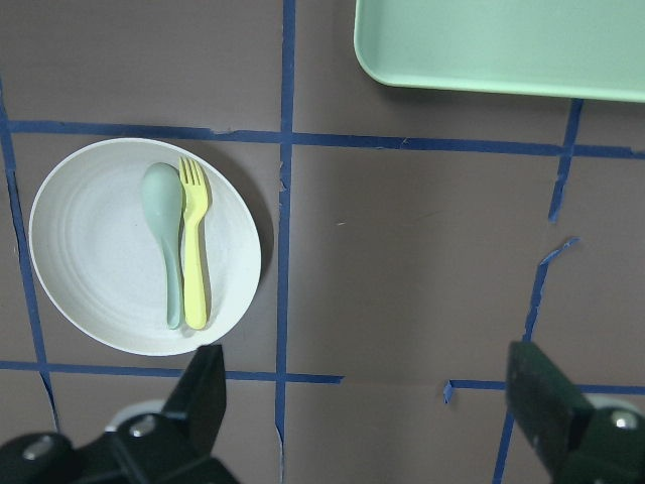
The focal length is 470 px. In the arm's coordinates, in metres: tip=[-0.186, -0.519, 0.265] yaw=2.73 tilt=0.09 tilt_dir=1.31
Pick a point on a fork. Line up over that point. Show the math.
Fork: pixel (191, 175)
Spot straight below the gripper: (346, 194)
Error right in the image ~ -0.131 m
Error up in the image ~ 0.021 m
Image right, in the arm's axes = (cos(yaw), sin(yaw)) = (cos(2.73), sin(2.73)) = (-0.916, 0.400)
Image up, in the arm's axes = (-sin(yaw), cos(yaw)) = (-0.400, -0.916)
Move = error right * image right + error up * image up = -0.131 * (-0.916, 0.400) + 0.021 * (-0.400, -0.916) = (0.112, -0.072) m
New position = tip + move = (-0.186, -0.519) + (0.112, -0.072) = (-0.074, -0.591) m
Distance to move = sqrt(0.112**2 + (-0.072)**2) = 0.133 m
Lined up before moving (within 0.02 m)? 0.133 >= 0.02, so no
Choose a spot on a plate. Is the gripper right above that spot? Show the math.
Plate: pixel (97, 259)
Spot straight below the gripper: (346, 194)
Error right in the image ~ -0.231 m
Error up in the image ~ -0.057 m
Image right, in the arm's axes = (cos(yaw), sin(yaw)) = (cos(2.73), sin(2.73)) = (-0.916, 0.400)
Image up, in the arm's axes = (-sin(yaw), cos(yaw)) = (-0.400, -0.916)
Move = error right * image right + error up * image up = -0.231 * (-0.916, 0.400) + (-0.057) * (-0.400, -0.916) = (0.234, -0.040) m
New position = tip + move = (-0.186, -0.519) + (0.234, -0.040) = (0.048, -0.559) m
Distance to move = sqrt(0.234**2 + (-0.040)**2) = 0.237 m
Lined up (within 0.02 m)? 0.237 >= 0.02, so no
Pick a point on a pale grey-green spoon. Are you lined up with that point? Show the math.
Pale grey-green spoon: pixel (162, 192)
Spot straight below the gripper: (346, 194)
Error right in the image ~ -0.156 m
Error up in the image ~ 0.008 m
Image right, in the arm's axes = (cos(yaw), sin(yaw)) = (cos(2.73), sin(2.73)) = (-0.916, 0.400)
Image up, in the arm's axes = (-sin(yaw), cos(yaw)) = (-0.400, -0.916)
Move = error right * image right + error up * image up = -0.156 * (-0.916, 0.400) + 0.008 * (-0.400, -0.916) = (0.140, -0.070) m
New position = tip + move = (-0.186, -0.519) + (0.140, -0.070) = (-0.046, -0.589) m
Distance to move = sqrt(0.140**2 + (-0.070)**2) = 0.157 m
Lined up (within 0.02 m)? 0.157 >= 0.02, so no
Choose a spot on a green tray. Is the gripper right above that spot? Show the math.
Green tray: pixel (545, 47)
Spot straight below the gripper: (346, 194)
Error right in the image ~ 0.160 m
Error up in the image ~ 0.118 m
Image right, in the arm's axes = (cos(yaw), sin(yaw)) = (cos(2.73), sin(2.73)) = (-0.916, 0.400)
Image up, in the arm's axes = (-sin(yaw), cos(yaw)) = (-0.400, -0.916)
Move = error right * image right + error up * image up = 0.160 * (-0.916, 0.400) + 0.118 * (-0.400, -0.916) = (-0.194, -0.044) m
New position = tip + move = (-0.186, -0.519) + (-0.194, -0.044) = (-0.380, -0.563) m
Distance to move = sqrt((-0.194)**2 + (-0.044)**2) = 0.199 m
Lined up (within 0.02 m)? 0.199 >= 0.02, so no
